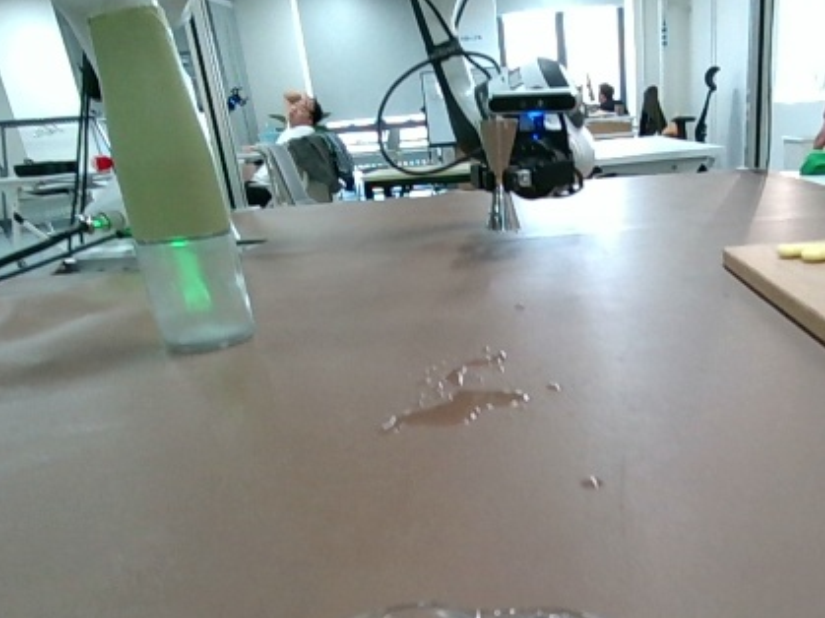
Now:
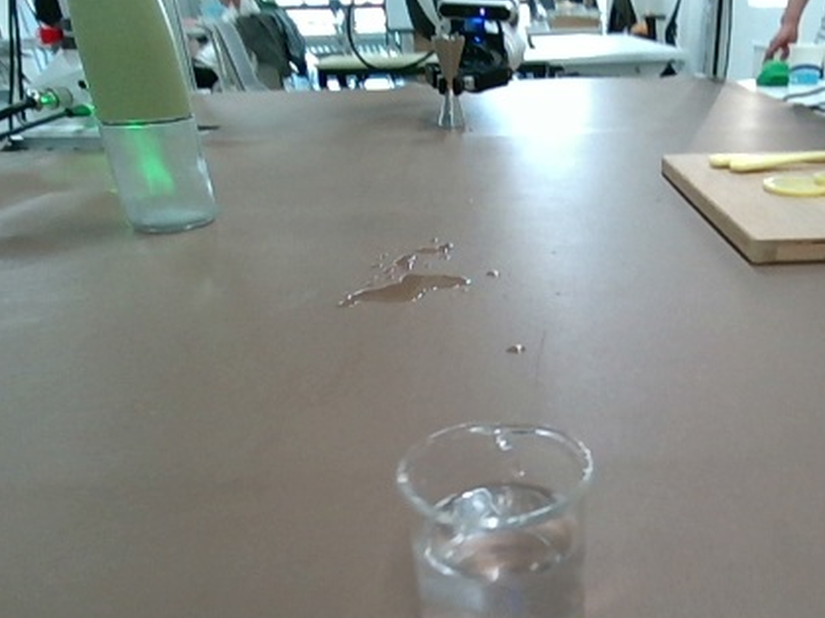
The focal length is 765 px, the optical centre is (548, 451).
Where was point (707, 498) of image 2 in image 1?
out of view
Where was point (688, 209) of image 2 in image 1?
[761, 304]
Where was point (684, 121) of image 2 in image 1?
[736, 212]
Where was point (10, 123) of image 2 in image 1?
[69, 246]
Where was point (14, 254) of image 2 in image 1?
[42, 381]
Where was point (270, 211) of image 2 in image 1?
[311, 324]
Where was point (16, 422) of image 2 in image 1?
out of view
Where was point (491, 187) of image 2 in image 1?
[543, 289]
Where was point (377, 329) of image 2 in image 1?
[425, 460]
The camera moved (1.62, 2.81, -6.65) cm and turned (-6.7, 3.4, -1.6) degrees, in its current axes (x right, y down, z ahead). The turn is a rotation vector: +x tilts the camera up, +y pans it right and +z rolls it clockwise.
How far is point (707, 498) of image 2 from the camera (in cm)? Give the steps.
In image 1: out of view, so can't triangulate
Estimated depth ~ 27.5 cm
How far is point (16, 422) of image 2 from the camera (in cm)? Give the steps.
In image 1: out of view, so can't triangulate
Estimated depth ~ 33.8 cm
